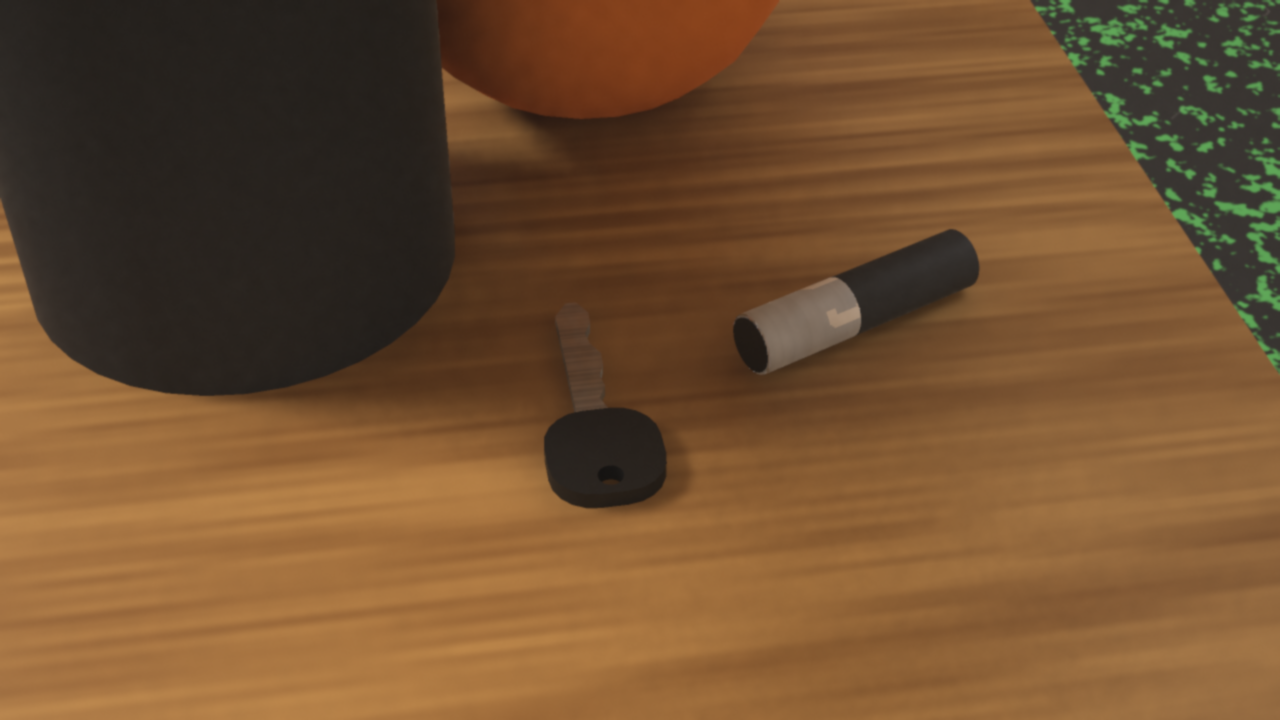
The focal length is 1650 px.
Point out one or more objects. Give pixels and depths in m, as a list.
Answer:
- key (598, 432): 0.252 m

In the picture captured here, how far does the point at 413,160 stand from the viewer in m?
0.258

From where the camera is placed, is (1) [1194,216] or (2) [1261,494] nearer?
(2) [1261,494]

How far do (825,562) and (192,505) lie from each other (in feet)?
0.307

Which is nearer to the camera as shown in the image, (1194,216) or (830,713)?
(830,713)

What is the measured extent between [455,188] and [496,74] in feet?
0.078

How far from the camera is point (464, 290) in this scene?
283 millimetres

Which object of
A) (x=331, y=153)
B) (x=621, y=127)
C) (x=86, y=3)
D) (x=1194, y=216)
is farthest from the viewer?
(x=1194, y=216)

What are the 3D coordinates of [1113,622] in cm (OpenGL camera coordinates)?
(6.6, -3.7, -23.0)

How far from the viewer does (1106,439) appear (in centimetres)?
25.7

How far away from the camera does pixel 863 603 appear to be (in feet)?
0.760

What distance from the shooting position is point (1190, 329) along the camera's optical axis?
0.277 m

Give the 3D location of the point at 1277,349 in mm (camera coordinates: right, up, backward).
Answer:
(206, 3, -532)

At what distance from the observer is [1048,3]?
69.7 centimetres

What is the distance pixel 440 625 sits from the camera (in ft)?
0.748

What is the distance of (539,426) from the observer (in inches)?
10.15

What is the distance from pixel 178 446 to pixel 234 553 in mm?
25

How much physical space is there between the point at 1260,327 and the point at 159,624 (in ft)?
1.364
